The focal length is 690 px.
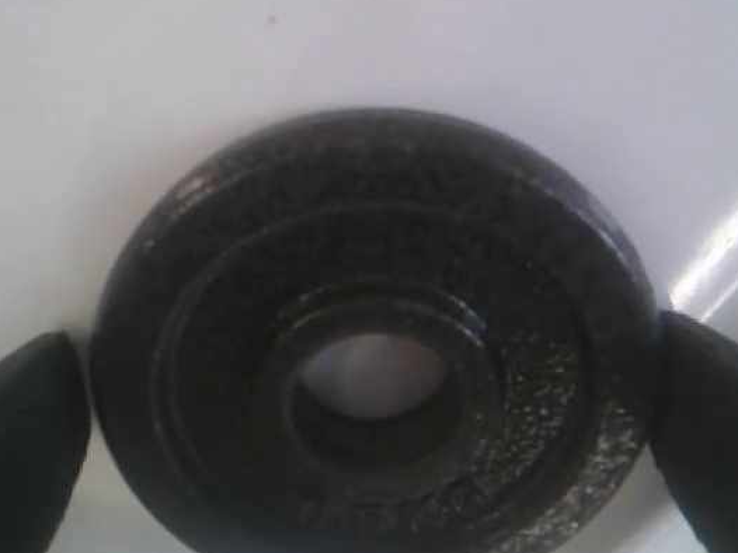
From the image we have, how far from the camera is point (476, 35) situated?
10.3 cm

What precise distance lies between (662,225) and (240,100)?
0.235 ft

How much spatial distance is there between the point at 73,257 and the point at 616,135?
0.091 m

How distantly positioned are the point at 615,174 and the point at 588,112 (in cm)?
1.1

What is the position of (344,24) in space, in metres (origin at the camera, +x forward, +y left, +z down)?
(0.102, 0.004, -0.038)

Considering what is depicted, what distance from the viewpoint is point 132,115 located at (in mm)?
106

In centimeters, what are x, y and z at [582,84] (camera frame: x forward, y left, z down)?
(10.6, -3.3, -3.0)

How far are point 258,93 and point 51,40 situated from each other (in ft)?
0.104

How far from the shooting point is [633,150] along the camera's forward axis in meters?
0.110

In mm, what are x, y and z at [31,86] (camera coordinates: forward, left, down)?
(104, 52, -29)

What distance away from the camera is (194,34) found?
10.2 cm

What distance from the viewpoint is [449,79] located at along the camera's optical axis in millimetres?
105

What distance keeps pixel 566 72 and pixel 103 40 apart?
7.1 centimetres

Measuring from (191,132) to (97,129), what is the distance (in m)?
0.015

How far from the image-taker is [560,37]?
10.3 centimetres

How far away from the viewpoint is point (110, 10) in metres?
0.100

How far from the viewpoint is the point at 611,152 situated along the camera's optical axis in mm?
110

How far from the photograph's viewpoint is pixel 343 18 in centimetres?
10.1
